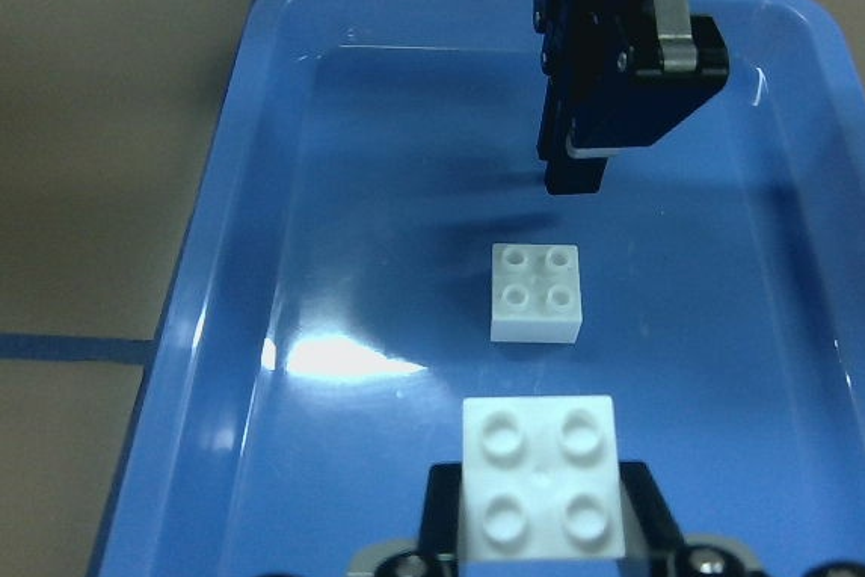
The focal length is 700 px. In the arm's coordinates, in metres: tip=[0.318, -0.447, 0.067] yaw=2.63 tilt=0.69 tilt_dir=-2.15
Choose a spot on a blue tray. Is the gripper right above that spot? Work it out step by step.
Blue tray: at (766, 340)
Where the gripper would land: (538, 508)
Gap right in the image: about 0.097 m
Gap up in the image: about 0.078 m
Image right, in the arm's axes = (cos(yaw), sin(yaw)) = (cos(2.63), sin(2.63)) = (-0.872, 0.490)
Image up, in the arm's axes = (-sin(yaw), cos(yaw)) = (-0.490, -0.872)
Move = gap right * image right + gap up * image up = 0.097 * (-0.872, 0.490) + 0.078 * (-0.490, -0.872) = (-0.123, -0.020) m
Target = tip + move = (0.318, -0.447) + (-0.123, -0.020) = (0.195, -0.467) m
Distance to move = sqrt((-0.123)^2 + (-0.020)^2) = 0.125 m
Lined up (within 0.02 m)? 0.125 >= 0.02, so no
